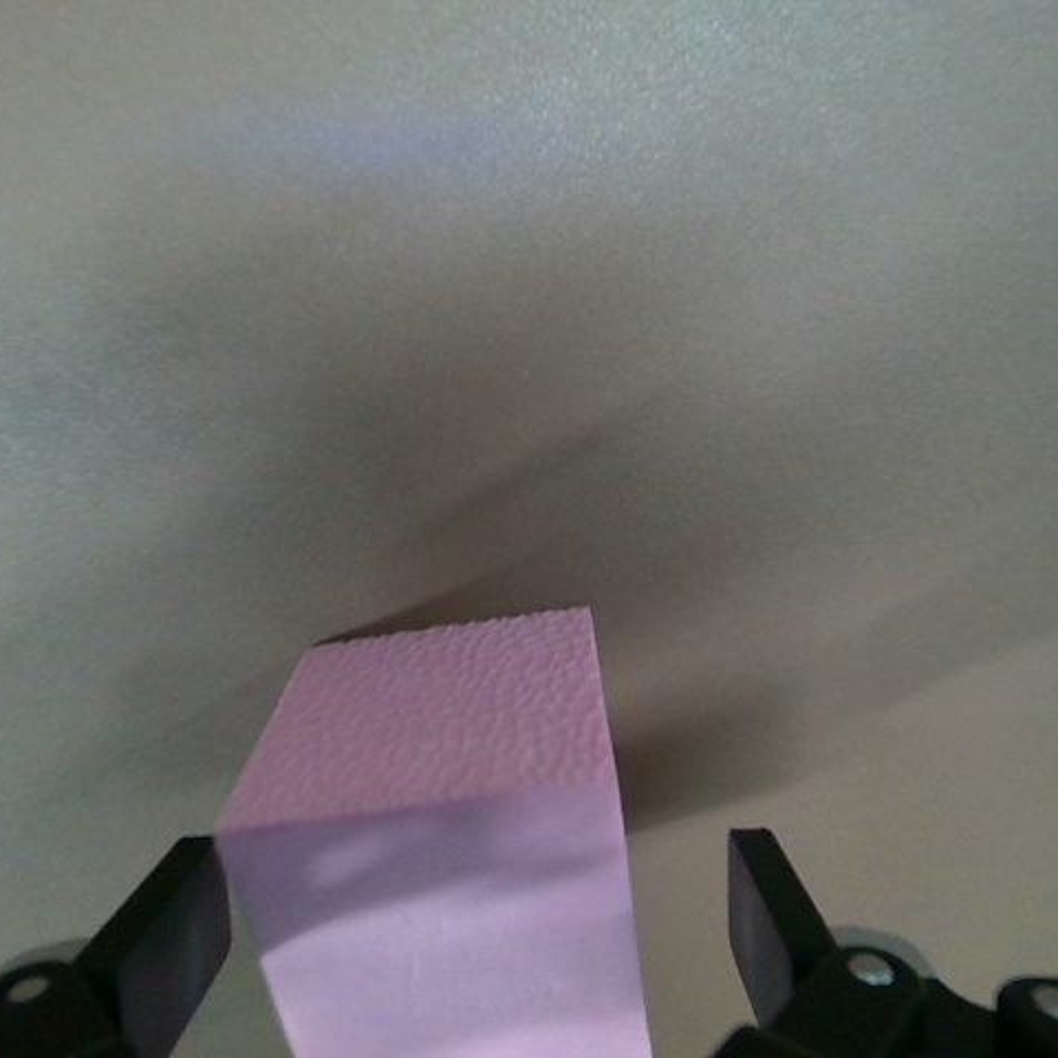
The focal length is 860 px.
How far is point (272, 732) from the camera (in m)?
0.148
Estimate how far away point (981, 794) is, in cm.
19.6
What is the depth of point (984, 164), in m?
0.146
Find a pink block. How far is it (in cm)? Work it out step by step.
Pixel: (422, 832)
Endpoints: (229, 877), (623, 831)
Span in pixels = sqrt((623 - 229)^2 + (877 - 831)^2) = 397 px
Real span ≈ 5.9 cm
Distance = focal length * real span / span in pixels = 860 * 5.9 / 397 = 12.8 cm
